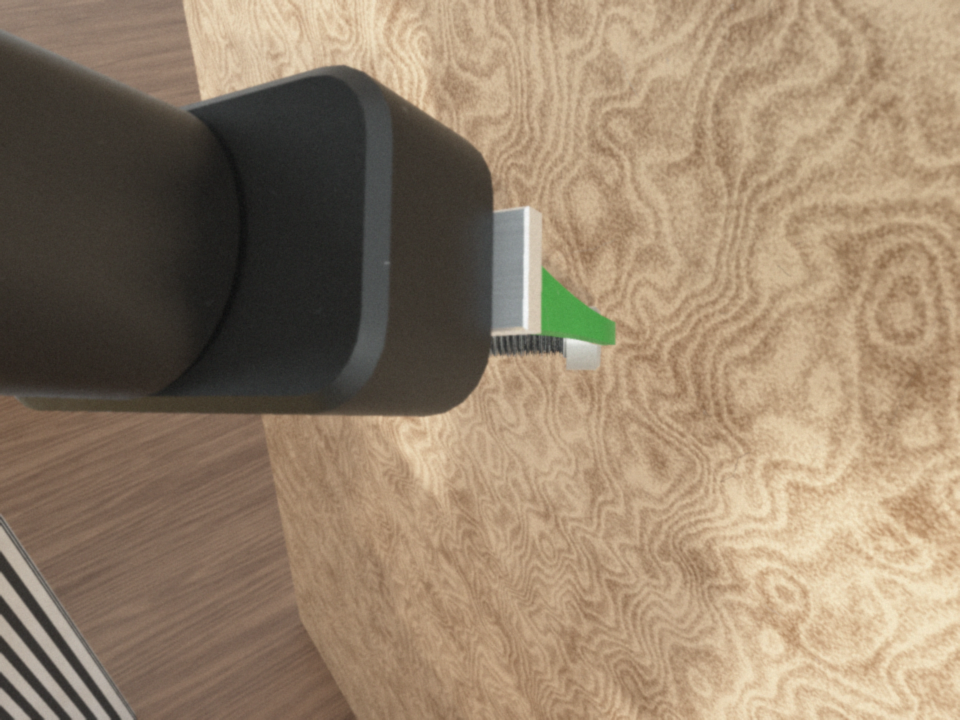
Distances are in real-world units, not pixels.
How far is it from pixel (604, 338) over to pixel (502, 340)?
I'd say 3.4 centimeters.

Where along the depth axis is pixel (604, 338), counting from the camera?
It's 19.6 centimeters away.

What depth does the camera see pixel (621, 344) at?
About 27.2 centimeters from the camera.

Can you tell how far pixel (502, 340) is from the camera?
21.8 centimeters from the camera.

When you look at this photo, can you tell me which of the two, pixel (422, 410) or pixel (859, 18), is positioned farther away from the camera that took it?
The more distant is pixel (859, 18).

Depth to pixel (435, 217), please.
It's roughly 10.5 centimeters from the lens.

